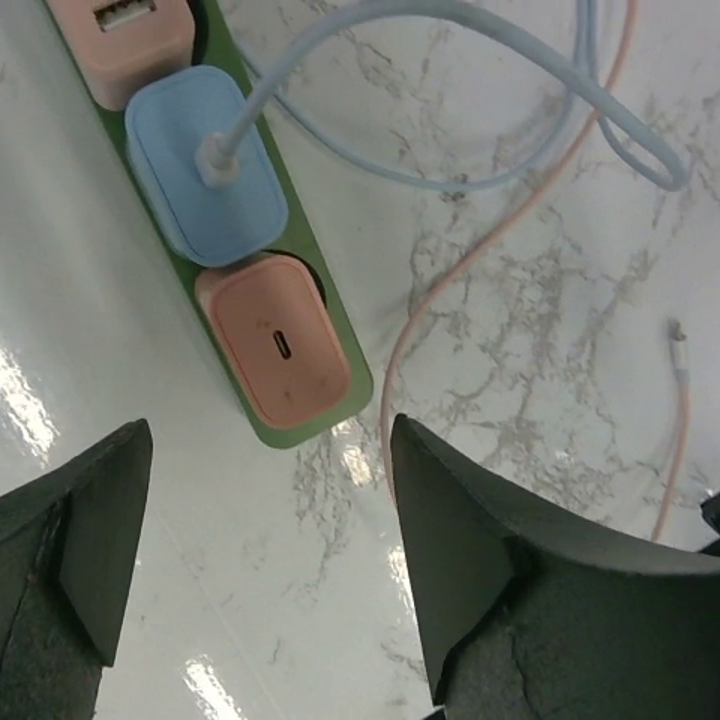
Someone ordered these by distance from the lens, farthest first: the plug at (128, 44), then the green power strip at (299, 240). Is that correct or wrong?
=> wrong
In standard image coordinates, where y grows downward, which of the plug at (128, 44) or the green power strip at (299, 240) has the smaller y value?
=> the plug
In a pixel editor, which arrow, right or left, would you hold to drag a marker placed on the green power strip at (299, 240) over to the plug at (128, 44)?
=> left
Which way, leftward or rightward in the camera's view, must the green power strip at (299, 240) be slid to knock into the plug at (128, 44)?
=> leftward
